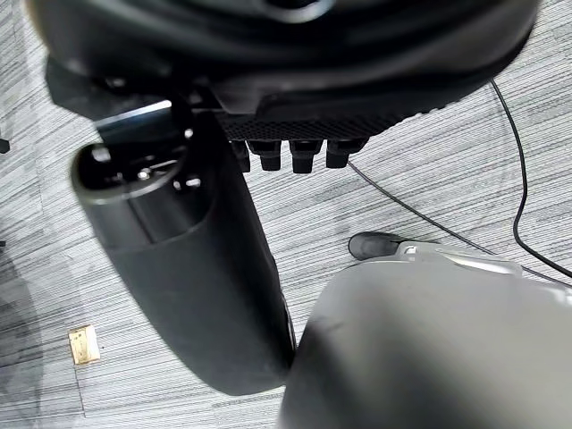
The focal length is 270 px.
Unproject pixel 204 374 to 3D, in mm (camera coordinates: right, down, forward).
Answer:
(-21, 40, 71)

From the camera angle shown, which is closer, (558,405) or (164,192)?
(164,192)

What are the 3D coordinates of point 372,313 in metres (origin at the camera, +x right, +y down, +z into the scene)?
(0.035, 0.036, 0.108)

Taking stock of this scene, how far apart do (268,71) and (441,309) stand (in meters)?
0.110

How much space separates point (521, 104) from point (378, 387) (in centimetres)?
67.7

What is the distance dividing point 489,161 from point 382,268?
0.556m

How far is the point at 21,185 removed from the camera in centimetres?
102.3

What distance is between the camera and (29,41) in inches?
41.30

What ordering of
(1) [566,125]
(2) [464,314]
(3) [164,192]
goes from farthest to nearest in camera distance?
(1) [566,125] → (2) [464,314] → (3) [164,192]

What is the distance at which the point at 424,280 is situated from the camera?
0.126 metres

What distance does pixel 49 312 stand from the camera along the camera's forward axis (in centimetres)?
94.3

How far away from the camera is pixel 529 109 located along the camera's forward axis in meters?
0.514

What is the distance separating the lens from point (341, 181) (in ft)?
2.082

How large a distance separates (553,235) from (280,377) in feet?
2.159

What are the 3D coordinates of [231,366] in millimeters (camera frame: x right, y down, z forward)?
(-14, 37, 70)

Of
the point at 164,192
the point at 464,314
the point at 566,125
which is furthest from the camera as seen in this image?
the point at 566,125

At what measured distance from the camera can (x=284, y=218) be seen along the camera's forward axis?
26.77 inches

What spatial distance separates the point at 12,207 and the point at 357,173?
1.296m

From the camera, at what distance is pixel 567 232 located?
0.494 meters

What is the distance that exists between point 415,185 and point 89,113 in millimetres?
619

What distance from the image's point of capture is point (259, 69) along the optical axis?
0.152 feet

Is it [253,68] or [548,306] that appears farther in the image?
[548,306]
